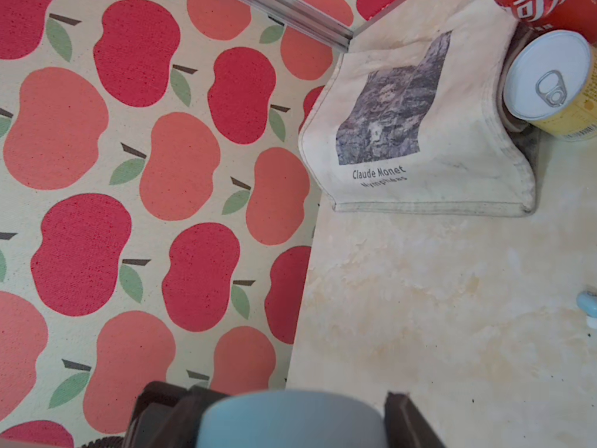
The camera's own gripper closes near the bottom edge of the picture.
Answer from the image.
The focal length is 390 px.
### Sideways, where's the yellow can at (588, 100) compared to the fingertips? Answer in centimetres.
Right by 24.1 centimetres

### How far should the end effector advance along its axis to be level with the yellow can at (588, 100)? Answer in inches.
10.2 inches

